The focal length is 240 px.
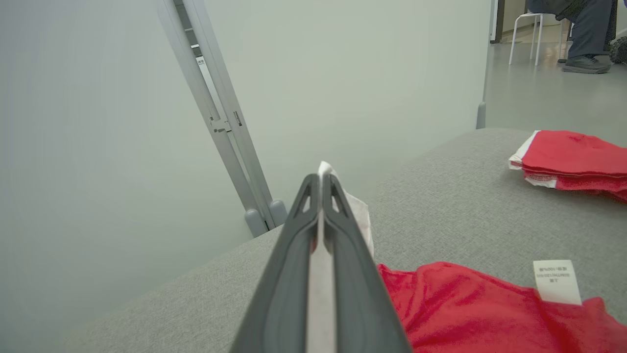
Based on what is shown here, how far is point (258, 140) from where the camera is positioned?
1.942 feet

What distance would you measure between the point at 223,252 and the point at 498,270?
2.065 feet

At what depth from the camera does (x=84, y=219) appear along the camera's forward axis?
48.8 centimetres

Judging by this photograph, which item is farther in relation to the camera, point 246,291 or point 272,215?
point 272,215

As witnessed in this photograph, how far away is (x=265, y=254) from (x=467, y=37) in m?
0.95

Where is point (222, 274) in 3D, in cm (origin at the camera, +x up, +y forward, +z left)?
(-13.8, 30.6, 11.7)

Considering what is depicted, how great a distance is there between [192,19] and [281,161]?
0.36 metres

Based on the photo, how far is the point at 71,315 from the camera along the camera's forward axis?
0.53 meters

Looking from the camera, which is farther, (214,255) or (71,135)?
(214,255)

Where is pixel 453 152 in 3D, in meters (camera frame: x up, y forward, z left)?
(0.031, 0.459, -0.274)

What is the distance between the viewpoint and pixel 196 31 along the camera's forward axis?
18.47 inches

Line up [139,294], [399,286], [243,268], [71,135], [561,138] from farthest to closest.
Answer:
[139,294]
[71,135]
[561,138]
[243,268]
[399,286]

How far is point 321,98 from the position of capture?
62.8cm

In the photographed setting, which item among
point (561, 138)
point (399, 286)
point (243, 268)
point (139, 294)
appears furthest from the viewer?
point (139, 294)

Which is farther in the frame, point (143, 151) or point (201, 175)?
point (201, 175)

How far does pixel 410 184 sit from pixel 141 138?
21.04 inches

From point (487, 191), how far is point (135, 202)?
0.67 metres

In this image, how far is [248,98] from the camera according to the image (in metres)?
0.55

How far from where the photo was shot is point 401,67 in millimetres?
714

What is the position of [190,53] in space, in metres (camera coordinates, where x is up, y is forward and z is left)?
(0.234, 0.481, 0.248)

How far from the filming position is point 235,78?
0.52m

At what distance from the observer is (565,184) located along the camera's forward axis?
10.88 inches

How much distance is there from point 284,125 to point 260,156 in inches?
3.91
